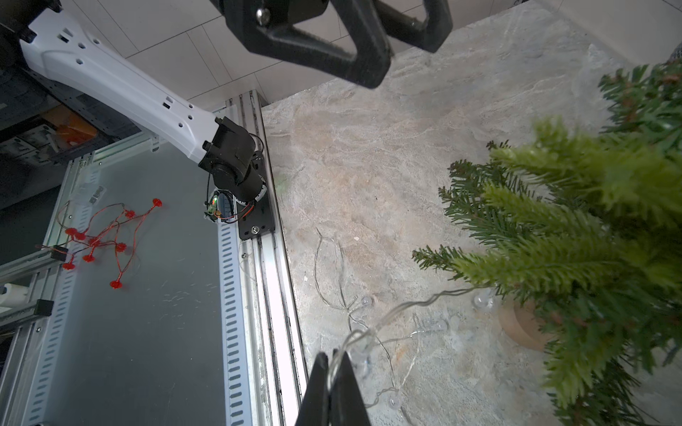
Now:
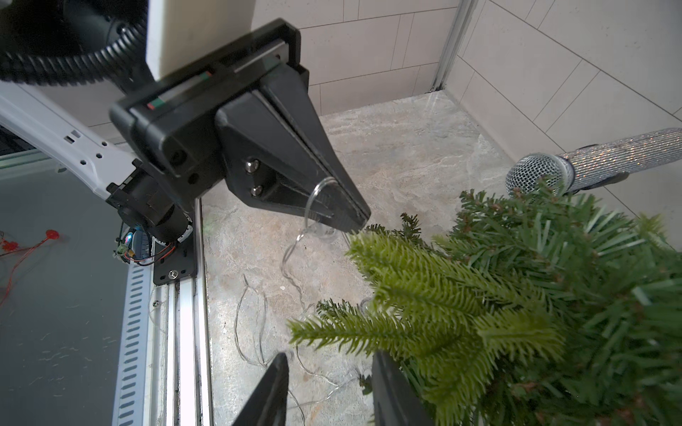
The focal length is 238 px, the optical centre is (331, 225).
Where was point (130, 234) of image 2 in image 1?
[216, 197]
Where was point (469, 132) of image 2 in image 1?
[574, 44]
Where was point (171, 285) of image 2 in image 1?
[254, 240]
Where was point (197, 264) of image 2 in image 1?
[274, 221]
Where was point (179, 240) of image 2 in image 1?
[256, 199]
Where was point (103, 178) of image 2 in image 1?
[198, 137]
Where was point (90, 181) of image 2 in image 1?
[188, 143]
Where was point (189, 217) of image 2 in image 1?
[263, 178]
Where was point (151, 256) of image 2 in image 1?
[235, 215]
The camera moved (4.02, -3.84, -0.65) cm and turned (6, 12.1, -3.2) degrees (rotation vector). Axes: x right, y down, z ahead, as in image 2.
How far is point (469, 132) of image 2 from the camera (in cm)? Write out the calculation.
Match in image 1: (574, 44)
Lens distortion: small, but non-square pixels can throw off triangulation
Depth: about 63.8 cm
